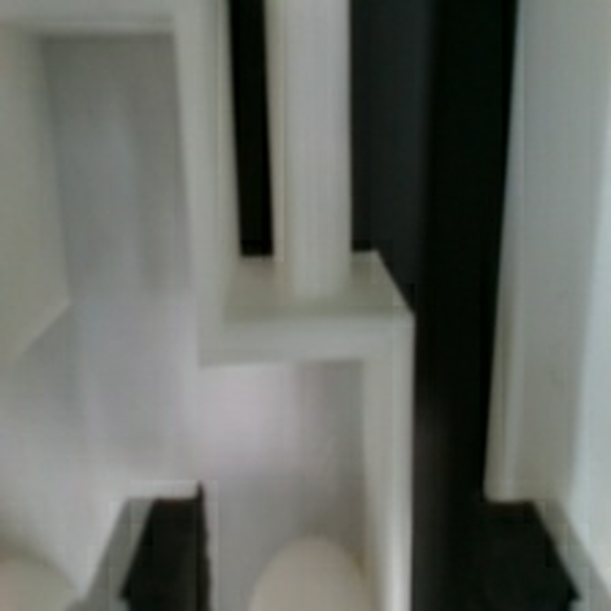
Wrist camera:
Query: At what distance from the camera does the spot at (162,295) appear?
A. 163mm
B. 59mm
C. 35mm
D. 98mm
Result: D.
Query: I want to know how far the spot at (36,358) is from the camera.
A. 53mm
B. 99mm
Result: B.
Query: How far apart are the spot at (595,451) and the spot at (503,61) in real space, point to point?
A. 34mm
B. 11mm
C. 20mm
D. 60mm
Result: D.
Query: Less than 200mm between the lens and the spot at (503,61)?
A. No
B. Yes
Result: B.
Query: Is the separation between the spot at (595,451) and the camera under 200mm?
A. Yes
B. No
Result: A.
